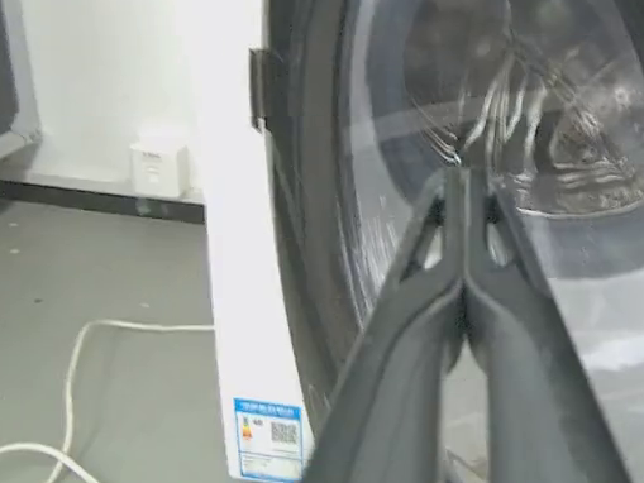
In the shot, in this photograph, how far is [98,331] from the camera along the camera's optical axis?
1031 mm

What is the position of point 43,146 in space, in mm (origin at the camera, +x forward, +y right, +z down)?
(1319, -518, -187)

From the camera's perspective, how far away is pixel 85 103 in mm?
1242

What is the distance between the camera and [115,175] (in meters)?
1.306

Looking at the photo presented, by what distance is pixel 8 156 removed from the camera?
49.55 inches

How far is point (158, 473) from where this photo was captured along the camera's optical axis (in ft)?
2.602

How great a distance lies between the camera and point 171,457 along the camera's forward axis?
809 mm

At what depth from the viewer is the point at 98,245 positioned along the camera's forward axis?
4.096ft

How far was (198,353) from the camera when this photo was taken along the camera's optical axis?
96.5cm

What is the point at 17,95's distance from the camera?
1.233 m
